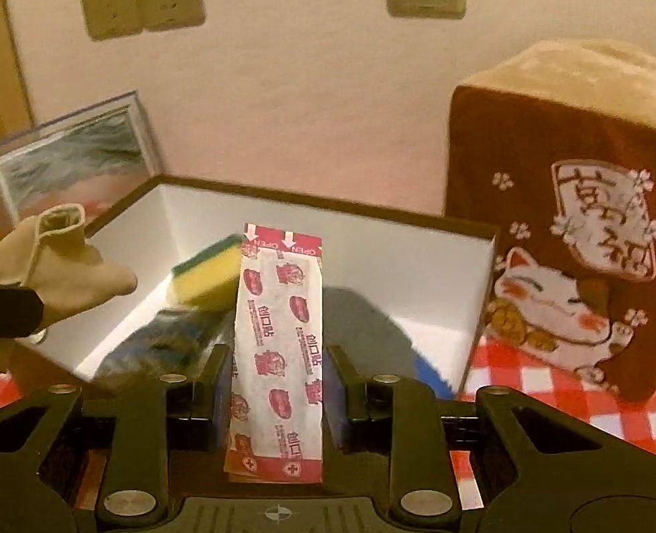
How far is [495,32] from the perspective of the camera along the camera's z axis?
48.1 cm

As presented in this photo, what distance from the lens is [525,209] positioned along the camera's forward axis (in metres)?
0.36

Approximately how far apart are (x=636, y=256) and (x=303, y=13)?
41.4cm

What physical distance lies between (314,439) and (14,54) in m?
0.71

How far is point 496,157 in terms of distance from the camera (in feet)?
1.16

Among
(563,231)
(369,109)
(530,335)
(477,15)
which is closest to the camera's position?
(563,231)

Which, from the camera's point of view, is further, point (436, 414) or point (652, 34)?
point (652, 34)

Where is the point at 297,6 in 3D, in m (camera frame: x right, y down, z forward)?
(-0.029, -0.285, 0.503)

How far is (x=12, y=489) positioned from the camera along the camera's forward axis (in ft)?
0.17

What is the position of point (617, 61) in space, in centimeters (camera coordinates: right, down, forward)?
(25.4, -16.9, 35.6)

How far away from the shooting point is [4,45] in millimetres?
544

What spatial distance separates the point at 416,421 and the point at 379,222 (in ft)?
1.12

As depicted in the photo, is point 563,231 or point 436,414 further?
point 563,231

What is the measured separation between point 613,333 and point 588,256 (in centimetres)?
6.7

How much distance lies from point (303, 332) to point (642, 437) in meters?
0.34

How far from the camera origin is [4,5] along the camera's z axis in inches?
20.78

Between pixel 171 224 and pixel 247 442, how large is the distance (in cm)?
43.5

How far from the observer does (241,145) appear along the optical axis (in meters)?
0.62

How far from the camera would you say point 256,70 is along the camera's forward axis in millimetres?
555

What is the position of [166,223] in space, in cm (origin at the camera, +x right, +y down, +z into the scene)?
(-17.2, -4.5, 52.0)

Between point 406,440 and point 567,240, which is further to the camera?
point 567,240

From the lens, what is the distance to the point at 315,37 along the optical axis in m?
0.52

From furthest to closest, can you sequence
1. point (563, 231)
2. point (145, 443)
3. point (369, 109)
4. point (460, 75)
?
point (369, 109) > point (460, 75) > point (563, 231) > point (145, 443)
